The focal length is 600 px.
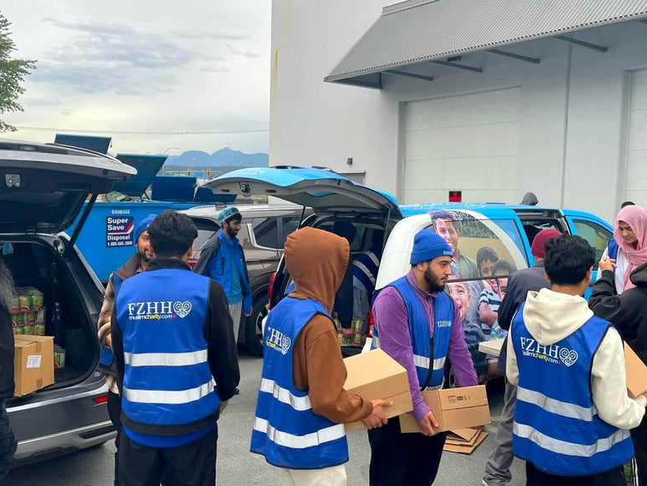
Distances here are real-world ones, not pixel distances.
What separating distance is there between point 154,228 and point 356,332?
9.67 ft

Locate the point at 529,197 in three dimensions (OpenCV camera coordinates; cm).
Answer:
(232, -52, 671)

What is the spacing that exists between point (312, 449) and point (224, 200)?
10.6m

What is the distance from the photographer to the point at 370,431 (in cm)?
306

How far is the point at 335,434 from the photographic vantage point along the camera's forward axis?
2425mm

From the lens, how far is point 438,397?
288 cm

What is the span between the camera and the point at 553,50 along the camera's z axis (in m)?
10.6

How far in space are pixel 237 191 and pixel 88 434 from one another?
1.90 m

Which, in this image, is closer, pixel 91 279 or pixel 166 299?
pixel 166 299

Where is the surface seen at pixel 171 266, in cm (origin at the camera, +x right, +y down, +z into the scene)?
(-70, 11, 277)

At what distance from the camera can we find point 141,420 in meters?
2.65

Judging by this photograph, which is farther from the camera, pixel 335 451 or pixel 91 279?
pixel 91 279

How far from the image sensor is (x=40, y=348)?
11.9ft

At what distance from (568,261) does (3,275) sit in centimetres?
295

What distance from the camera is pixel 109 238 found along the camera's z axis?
9.00 meters

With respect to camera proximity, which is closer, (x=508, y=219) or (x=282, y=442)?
(x=282, y=442)

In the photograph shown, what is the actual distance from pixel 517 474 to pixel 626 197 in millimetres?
7157

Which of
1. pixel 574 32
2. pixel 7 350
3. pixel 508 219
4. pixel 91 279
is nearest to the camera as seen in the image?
pixel 7 350

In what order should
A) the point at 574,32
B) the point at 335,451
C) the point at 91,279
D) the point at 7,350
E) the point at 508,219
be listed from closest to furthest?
the point at 335,451 < the point at 7,350 < the point at 91,279 < the point at 508,219 < the point at 574,32

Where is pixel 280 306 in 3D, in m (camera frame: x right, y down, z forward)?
(-0.18, 0.26, 2.50)

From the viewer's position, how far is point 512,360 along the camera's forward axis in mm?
2822

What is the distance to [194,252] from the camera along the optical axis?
23.0ft

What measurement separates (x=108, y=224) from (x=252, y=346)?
339 cm
